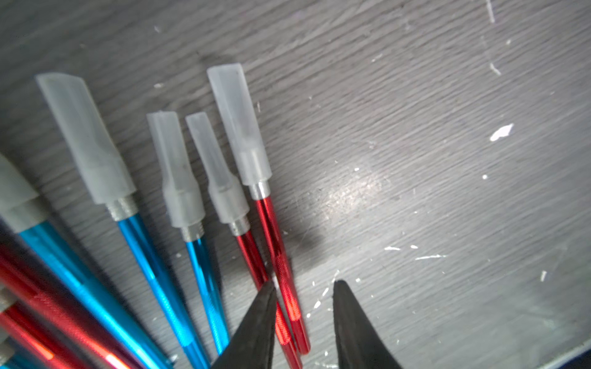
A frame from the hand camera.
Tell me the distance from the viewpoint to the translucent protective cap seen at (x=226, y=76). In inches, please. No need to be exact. 3 inches
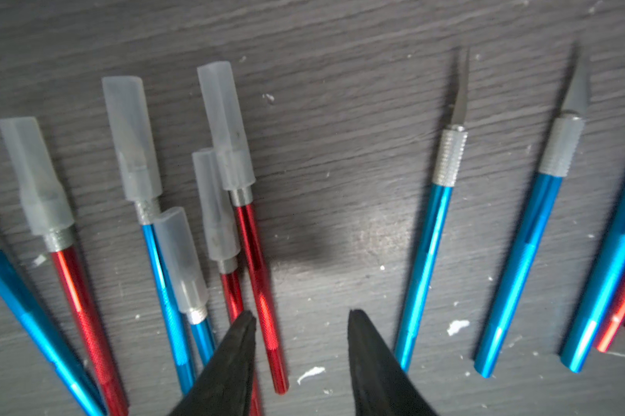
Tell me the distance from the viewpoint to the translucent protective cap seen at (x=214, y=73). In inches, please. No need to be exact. 3 inches
